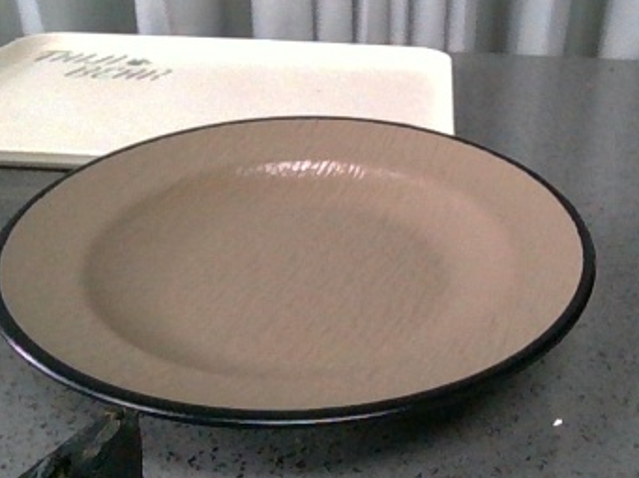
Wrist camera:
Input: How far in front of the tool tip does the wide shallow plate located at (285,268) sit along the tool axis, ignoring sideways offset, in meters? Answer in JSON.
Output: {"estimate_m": 0.207}
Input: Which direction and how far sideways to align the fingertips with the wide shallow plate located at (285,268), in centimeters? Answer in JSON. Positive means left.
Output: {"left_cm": 4.5}
